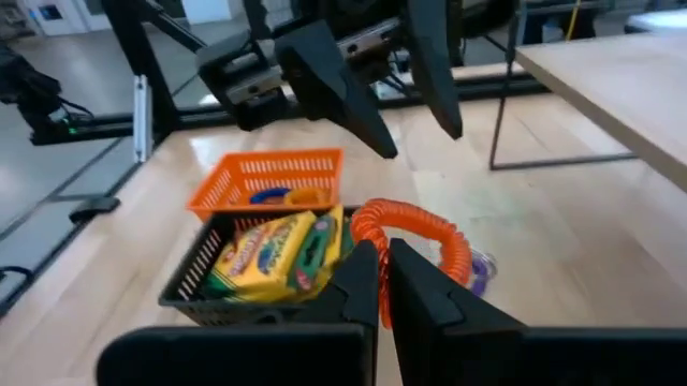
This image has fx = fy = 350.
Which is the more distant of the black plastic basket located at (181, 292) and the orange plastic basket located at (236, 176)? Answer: The orange plastic basket, it's more distant.
